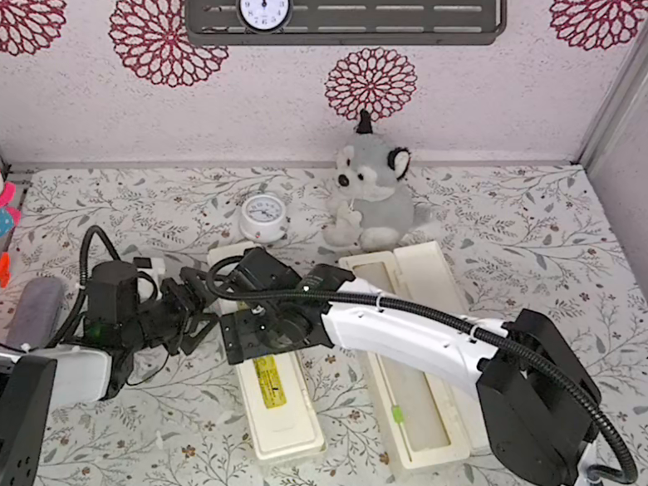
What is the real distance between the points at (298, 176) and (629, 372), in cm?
65.6
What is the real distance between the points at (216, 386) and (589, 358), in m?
0.59
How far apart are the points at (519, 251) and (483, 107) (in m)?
0.28
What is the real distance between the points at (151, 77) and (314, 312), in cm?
66.1
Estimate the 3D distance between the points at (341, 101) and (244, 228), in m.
0.31
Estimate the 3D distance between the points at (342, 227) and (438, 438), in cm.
38.7
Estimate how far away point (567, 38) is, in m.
1.08
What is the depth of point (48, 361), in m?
0.52
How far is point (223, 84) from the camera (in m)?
1.14
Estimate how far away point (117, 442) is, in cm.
88.9
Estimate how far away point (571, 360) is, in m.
0.54
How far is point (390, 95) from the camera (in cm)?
117.7
